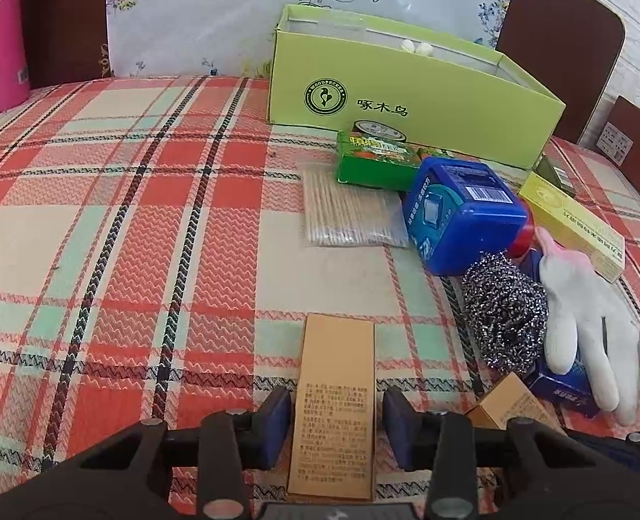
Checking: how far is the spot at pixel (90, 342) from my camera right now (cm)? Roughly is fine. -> 16 cm
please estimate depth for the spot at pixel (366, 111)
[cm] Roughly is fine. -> 32 cm
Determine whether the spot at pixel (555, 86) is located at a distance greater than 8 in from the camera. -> yes
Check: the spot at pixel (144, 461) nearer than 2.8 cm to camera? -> no
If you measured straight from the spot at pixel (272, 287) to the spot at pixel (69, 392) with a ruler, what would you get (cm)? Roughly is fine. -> 12 cm
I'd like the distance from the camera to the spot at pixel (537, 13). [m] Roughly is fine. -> 0.37 m
